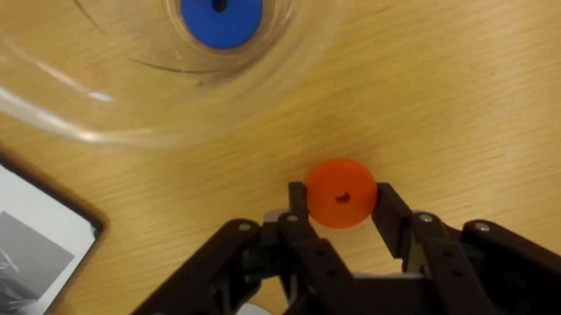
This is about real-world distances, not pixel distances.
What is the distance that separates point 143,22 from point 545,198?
0.242m

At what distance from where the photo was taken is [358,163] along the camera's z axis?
0.571 ft

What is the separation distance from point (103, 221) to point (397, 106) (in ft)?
0.606

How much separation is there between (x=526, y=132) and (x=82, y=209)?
258 mm

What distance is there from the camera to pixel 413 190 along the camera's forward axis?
0.187 meters

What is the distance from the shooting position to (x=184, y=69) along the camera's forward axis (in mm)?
169

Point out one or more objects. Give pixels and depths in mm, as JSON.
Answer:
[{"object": "orange disc", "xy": [338, 183], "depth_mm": 171}]

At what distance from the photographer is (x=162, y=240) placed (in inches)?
7.87

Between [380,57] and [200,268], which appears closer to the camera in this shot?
[200,268]

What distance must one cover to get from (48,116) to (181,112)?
74 mm

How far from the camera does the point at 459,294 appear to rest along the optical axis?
3.10 inches

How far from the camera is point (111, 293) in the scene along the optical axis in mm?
212

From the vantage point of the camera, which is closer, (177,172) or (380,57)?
(380,57)

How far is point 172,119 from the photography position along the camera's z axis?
17.7 centimetres

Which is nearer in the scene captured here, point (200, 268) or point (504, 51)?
point (200, 268)

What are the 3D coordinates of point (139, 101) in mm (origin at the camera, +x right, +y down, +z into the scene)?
(-77, -32, 174)

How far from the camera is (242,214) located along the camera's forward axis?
0.635 feet

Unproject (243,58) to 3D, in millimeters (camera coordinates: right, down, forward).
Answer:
(-20, -53, 167)
